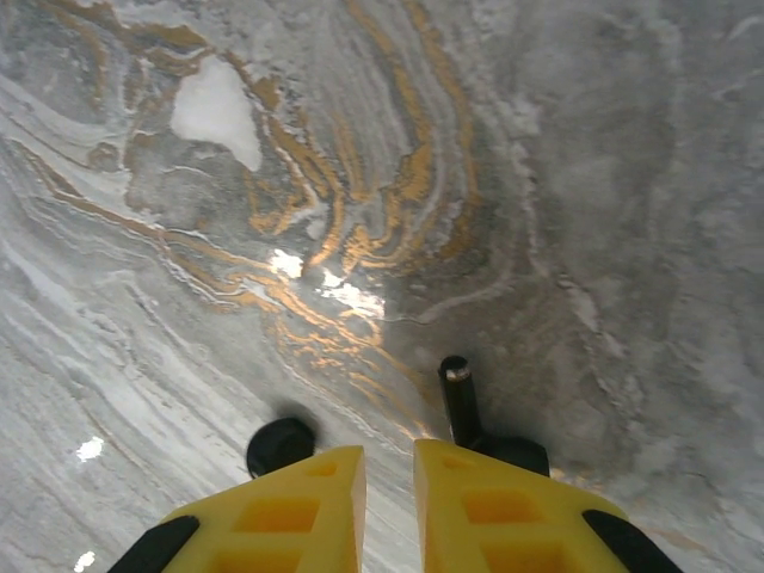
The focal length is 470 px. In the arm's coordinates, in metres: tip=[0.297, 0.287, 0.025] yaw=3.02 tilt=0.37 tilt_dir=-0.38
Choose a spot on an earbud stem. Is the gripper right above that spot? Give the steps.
Earbud stem: at (458, 394)
Spot straight below the gripper: (406, 430)
Offset right in the image ≈ 0.011 m
Offset up in the image ≈ 0.013 m
Image right, in the arm's axes = (cos(yaw), sin(yaw)) = (cos(3.02), sin(3.02)) = (-0.993, 0.121)
Image up, in the arm's axes = (-sin(yaw), cos(yaw)) = (-0.121, -0.993)
Move = offset right × image right + offset up × image up = 0.011 × (-0.993, 0.121) + 0.013 × (-0.121, -0.993) = (-0.012, -0.012) m
Goal = tip + move = (0.297, 0.287) + (-0.012, -0.012) = (0.285, 0.275) m
Length of the move = √((-0.012)² + (-0.012)²) = 0.017 m
Lined up (within 0.02 m)? 0.017 < 0.02, so yes
